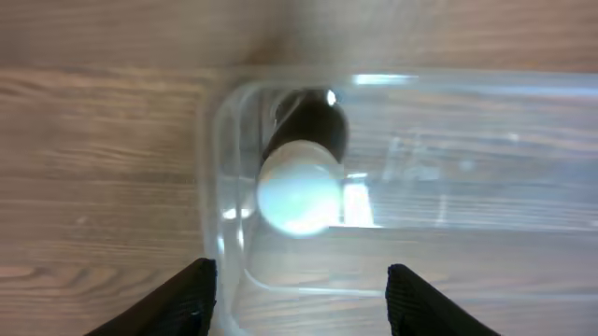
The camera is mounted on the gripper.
[request] what depth is the point at (458, 293) at
I need it in centimetres.
[reply] 26.8 cm.
[request] How far from the camera would you say the white cap at (299, 187) is, in centimetres?
[reply] 9.9 cm.
[request] Guess how far the point at (17, 219) is from the lens. I need it in centimetres.
[reply] 23.8 cm.
